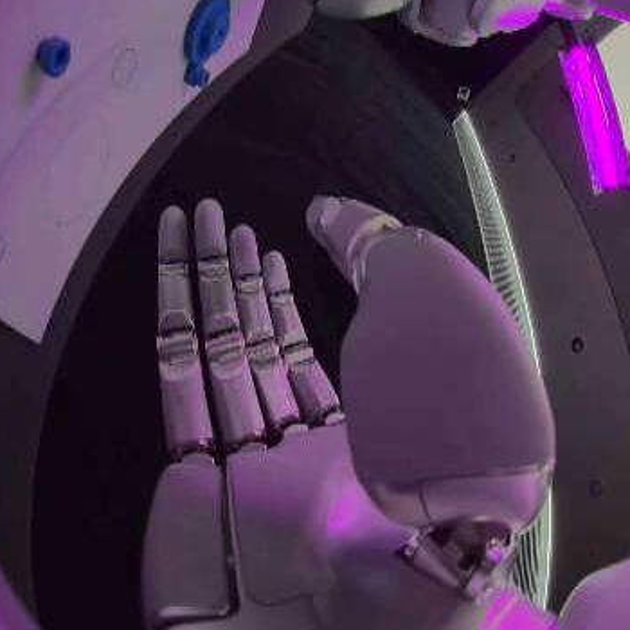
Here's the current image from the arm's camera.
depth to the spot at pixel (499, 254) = 53.5 inches.
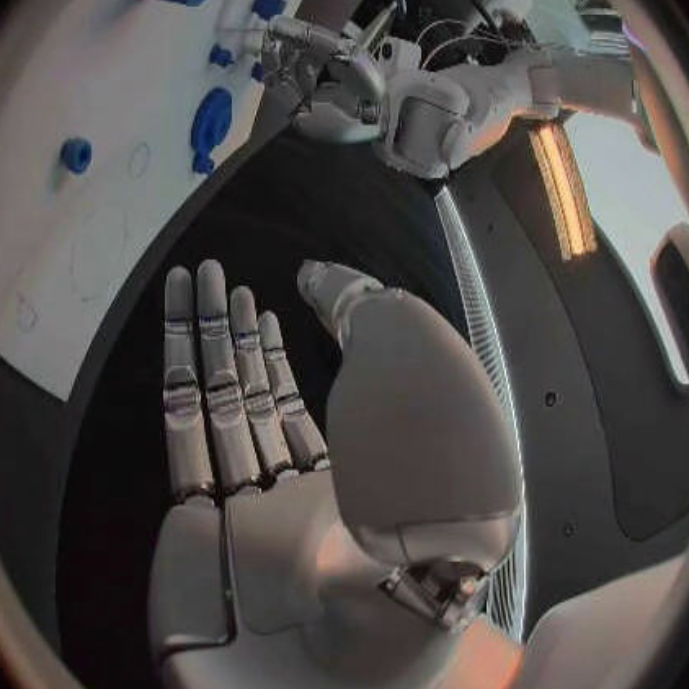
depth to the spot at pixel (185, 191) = 7.9 inches.
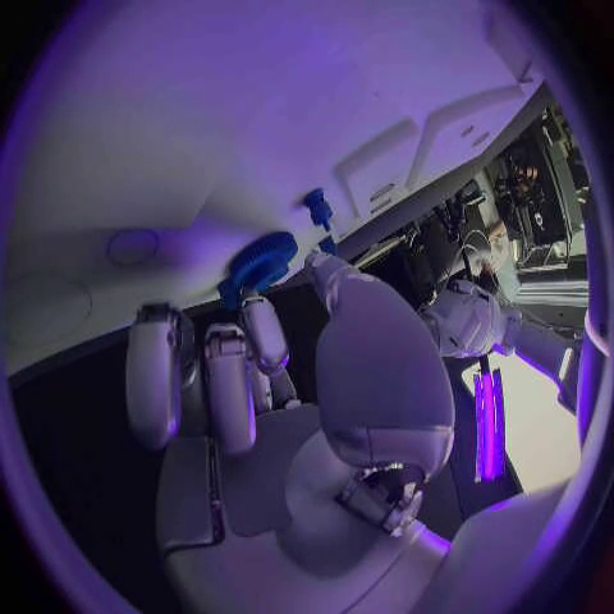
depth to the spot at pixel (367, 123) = 2.5 inches.
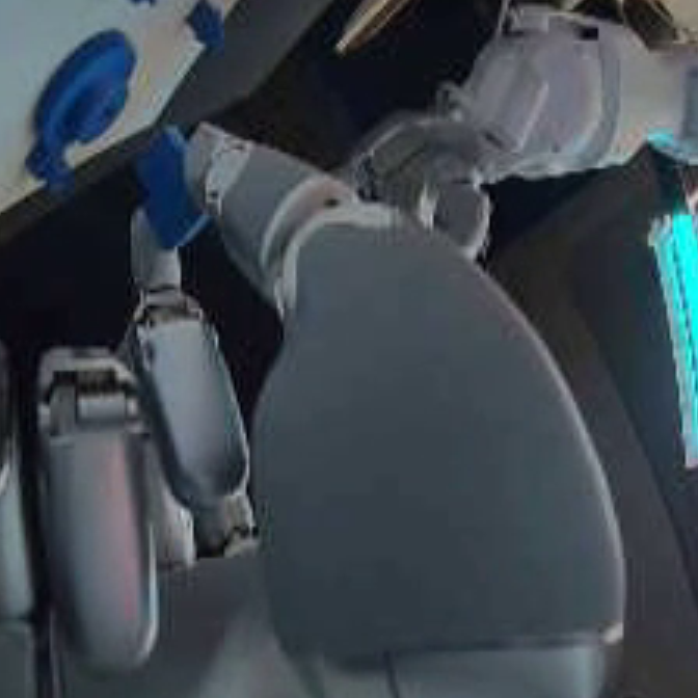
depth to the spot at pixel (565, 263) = 89.6 inches.
